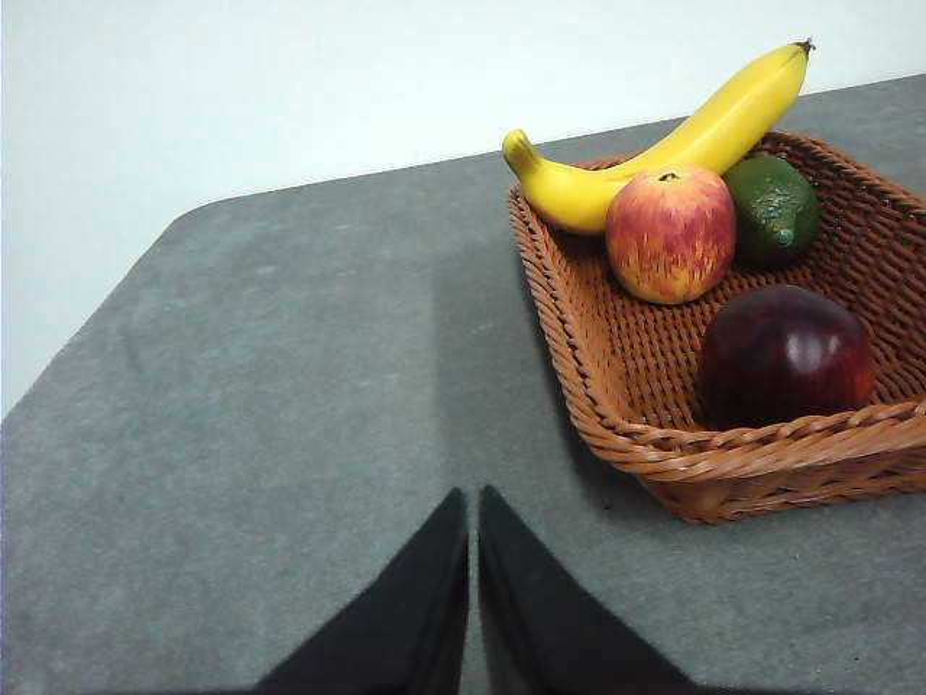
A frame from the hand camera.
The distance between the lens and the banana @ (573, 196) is 39.3 cm.
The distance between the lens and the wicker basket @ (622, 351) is 34.5 cm.
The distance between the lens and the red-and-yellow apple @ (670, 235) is 33.9 cm.
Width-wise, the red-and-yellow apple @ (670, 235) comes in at 6.6 cm.
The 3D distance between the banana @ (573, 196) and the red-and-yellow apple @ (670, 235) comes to 7.5 cm.
